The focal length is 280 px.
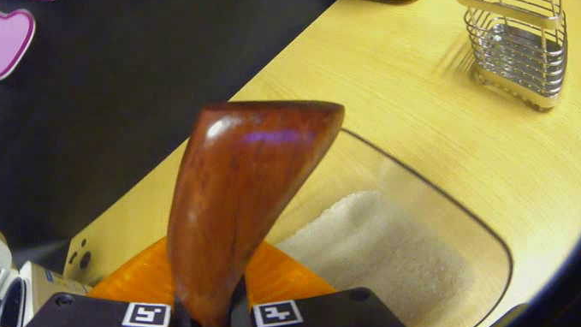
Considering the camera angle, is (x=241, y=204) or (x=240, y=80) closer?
(x=241, y=204)

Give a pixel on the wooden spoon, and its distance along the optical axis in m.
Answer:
(246, 183), 0.062 m

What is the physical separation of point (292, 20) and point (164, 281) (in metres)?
0.482

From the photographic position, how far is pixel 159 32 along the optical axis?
30.7 cm

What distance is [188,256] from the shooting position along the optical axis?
0.231 ft

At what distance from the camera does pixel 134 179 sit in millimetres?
491

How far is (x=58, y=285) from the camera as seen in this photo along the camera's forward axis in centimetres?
20.5

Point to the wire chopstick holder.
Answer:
(515, 33)

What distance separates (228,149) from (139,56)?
361 mm

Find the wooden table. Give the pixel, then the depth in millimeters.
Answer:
(421,133), 252 millimeters

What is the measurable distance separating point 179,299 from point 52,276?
291 millimetres

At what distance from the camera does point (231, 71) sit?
43.5 centimetres

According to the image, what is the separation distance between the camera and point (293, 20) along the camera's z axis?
433 millimetres

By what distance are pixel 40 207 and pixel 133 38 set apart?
43.8cm

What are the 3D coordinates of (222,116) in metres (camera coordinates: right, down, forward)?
(-0.016, -0.012, 0.060)

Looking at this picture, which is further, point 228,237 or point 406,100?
point 406,100

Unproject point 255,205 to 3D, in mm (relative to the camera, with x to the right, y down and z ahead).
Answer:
(-8, 11, 65)

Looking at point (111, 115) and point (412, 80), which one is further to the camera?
point (111, 115)

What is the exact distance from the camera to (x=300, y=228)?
0.851 ft

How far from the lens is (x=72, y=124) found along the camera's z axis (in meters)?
0.318
